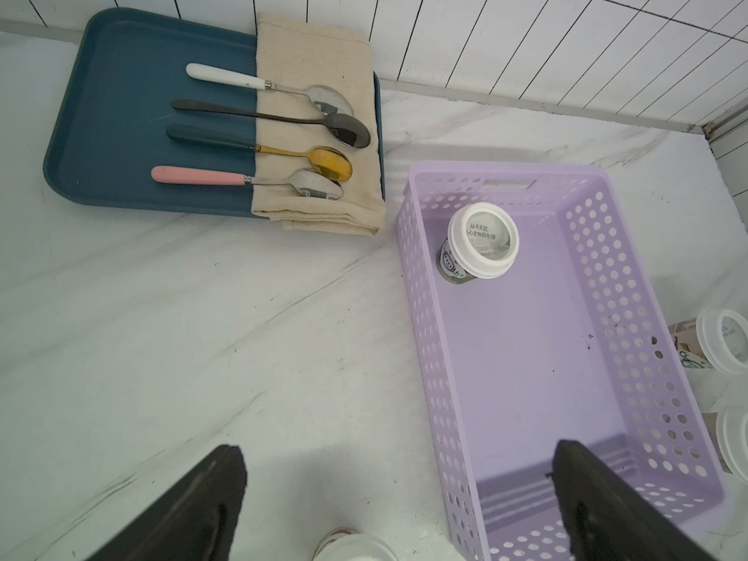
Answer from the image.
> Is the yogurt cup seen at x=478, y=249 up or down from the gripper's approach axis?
You'd move down.
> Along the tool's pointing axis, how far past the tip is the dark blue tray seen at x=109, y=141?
Approx. 27.3cm.
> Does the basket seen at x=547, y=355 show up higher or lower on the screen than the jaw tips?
The basket seen at x=547, y=355 is higher in the picture.
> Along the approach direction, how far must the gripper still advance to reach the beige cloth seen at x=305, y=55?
Roughly 38.5cm.
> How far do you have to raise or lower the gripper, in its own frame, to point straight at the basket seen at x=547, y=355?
It's 16.8cm down.
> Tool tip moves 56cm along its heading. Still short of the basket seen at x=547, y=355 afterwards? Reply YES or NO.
NO
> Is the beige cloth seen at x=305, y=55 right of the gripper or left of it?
Left, that's it.
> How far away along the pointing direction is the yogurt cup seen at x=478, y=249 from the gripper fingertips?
22.8cm more.
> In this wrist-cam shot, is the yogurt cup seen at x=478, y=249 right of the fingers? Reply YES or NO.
YES
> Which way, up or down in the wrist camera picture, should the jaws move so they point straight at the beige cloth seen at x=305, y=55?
Should be up.
